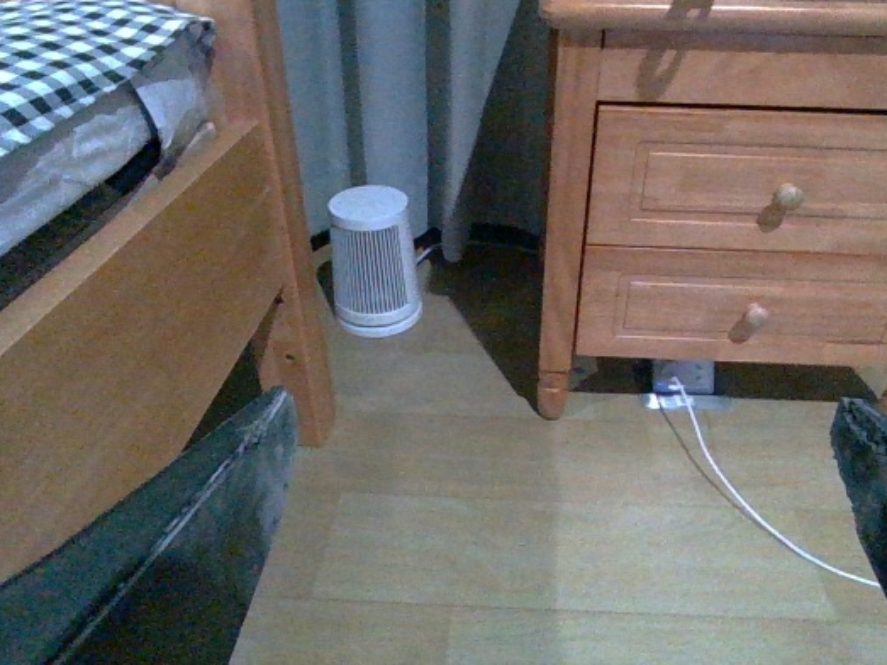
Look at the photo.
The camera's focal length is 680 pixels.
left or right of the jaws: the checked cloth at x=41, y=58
left
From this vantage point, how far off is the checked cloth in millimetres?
387 mm
